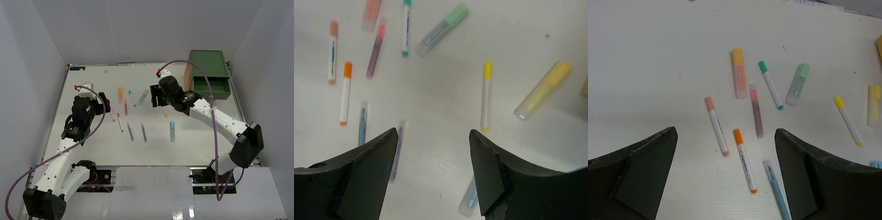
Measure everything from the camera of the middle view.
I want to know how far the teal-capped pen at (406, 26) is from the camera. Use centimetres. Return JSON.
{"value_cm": 33.9}
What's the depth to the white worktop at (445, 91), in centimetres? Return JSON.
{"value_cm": 33.7}
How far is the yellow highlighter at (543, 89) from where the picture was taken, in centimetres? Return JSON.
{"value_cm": 30.8}
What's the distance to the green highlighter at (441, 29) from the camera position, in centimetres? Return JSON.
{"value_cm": 32.7}
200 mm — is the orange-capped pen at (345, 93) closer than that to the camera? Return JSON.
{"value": false}
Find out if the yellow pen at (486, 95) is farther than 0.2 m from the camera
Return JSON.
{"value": true}
